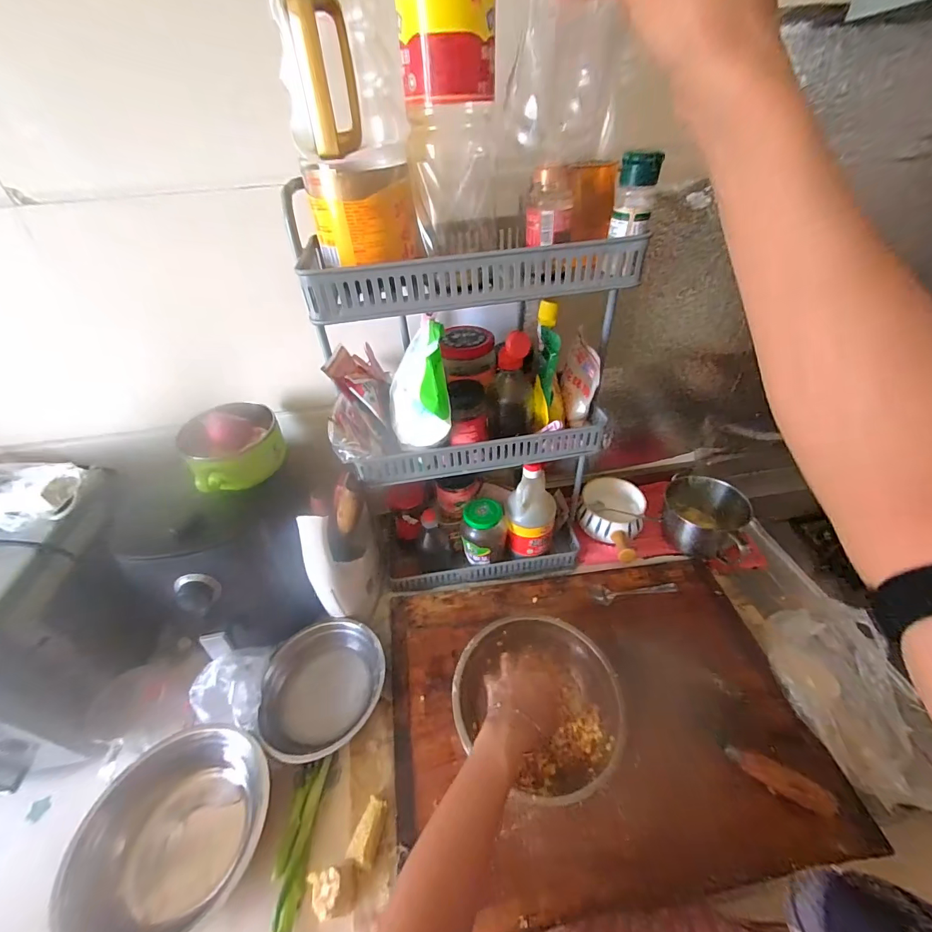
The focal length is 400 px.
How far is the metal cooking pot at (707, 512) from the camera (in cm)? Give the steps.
Edge pixels: (661, 517), (753, 516)
Actual span across the line of sight: about 17.2 cm
Span in pixels = sqrt((753 - 661)^2 + (517 - 516)^2) = 92 px
Distance from the camera = focal length * actual span / span in pixels = 400 * 17.2 / 92 = 74.8 cm
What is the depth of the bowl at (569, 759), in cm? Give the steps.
Edge pixels: (537, 615), (538, 805)
Actual span across the line of sight: about 24.8 cm
Span in pixels = sqrt((538 - 537)^2 + (805 - 615)^2) = 190 px
Distance from the camera = focal length * actual span / span in pixels = 400 * 24.8 / 190 = 52.2 cm
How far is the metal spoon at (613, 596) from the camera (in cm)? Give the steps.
Edge pixels: (591, 596), (678, 591)
Actual span across the line of sight: about 14.4 cm
Span in pixels = sqrt((678 - 591)^2 + (596 - 591)^2) = 87 px
Distance from the camera = focal length * actual span / span in pixels = 400 * 14.4 / 87 = 66.2 cm
